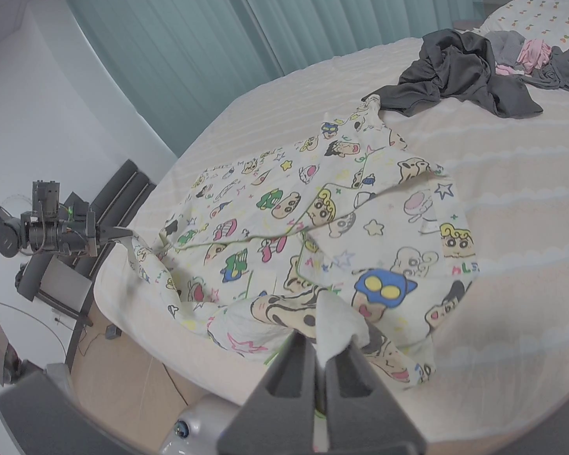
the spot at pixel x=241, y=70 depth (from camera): 1.34 m
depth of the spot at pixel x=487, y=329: 0.11 m
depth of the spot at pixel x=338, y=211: 0.25 m
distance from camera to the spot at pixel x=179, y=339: 0.26 m
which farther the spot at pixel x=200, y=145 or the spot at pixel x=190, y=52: the spot at pixel x=190, y=52
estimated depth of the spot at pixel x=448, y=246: 0.16 m
